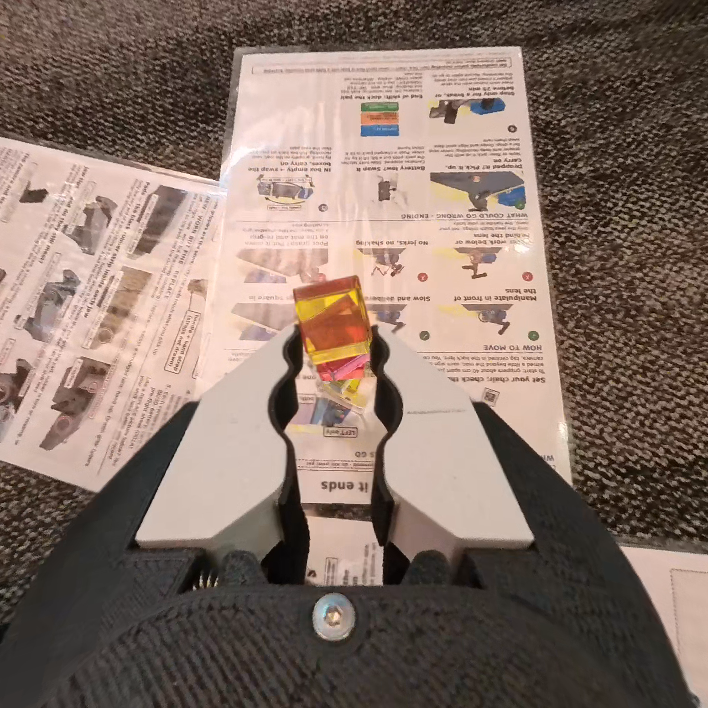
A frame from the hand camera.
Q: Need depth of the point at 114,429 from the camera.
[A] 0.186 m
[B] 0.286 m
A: [B]
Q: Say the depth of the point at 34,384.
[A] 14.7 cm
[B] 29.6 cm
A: [B]
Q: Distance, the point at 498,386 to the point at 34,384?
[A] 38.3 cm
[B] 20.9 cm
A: [A]
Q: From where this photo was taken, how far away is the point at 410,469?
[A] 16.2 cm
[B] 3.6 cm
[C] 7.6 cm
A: [C]
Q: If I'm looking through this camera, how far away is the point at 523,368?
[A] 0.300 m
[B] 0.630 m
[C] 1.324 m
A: [A]
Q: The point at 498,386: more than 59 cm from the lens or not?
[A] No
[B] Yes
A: [A]
